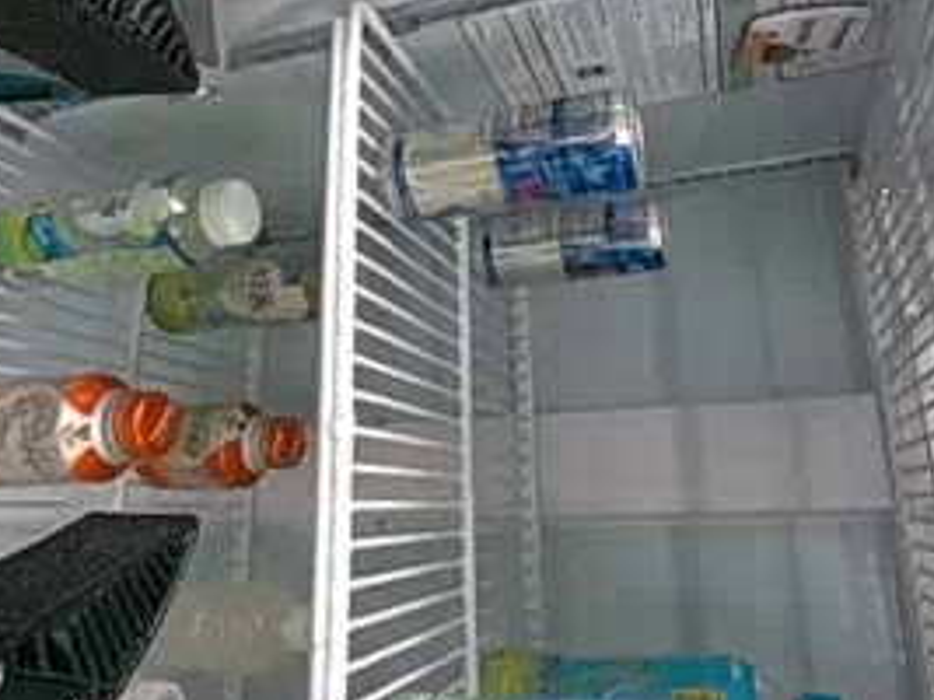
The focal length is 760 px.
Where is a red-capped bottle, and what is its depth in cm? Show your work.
Pixel: (43, 432)
Opposite edges: (62, 380), (67, 482)
Span in pixels = sqrt((67 - 62)**2 + (482 - 380)**2) = 102 px
Real span ~ 5.8 cm
Depth = focal length * real span / span in pixels = 760 * 5.8 / 102 = 43.2 cm
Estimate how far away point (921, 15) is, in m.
0.386
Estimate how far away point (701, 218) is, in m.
0.663
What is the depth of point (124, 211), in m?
0.452
